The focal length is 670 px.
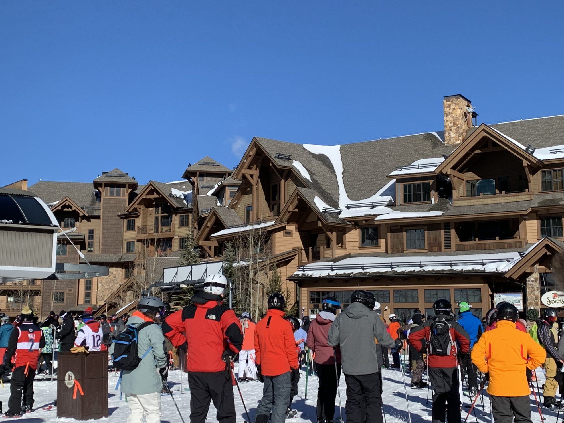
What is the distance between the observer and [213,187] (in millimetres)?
49484

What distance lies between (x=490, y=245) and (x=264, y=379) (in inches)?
869

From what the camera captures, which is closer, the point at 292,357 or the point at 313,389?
the point at 292,357

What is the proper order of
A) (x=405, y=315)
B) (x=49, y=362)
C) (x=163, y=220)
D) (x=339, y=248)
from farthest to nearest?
(x=163, y=220) > (x=339, y=248) > (x=405, y=315) > (x=49, y=362)

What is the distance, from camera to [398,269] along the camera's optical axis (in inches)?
1145

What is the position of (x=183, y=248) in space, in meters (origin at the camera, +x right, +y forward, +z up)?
(-6.91, 47.32, -2.59)

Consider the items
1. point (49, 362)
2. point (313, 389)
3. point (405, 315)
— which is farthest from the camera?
point (405, 315)

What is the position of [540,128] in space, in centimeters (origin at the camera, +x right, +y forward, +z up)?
(1288, 3299, 414)

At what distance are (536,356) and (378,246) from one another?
2566 cm

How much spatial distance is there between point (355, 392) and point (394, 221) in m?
23.3

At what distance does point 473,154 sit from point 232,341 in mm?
24894

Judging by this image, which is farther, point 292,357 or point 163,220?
point 163,220

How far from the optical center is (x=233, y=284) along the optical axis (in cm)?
3288

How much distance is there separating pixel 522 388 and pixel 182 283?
20278mm

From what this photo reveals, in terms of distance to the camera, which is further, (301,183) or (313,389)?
(301,183)

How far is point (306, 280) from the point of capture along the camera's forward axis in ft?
106

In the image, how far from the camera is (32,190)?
187 ft

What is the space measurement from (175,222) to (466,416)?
40.6m

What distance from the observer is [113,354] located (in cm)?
823

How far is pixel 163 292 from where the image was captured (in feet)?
116

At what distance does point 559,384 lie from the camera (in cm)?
1298

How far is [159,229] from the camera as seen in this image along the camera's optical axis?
50.4 m

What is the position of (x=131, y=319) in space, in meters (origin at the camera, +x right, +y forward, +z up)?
(-1.89, 8.47, -1.35)
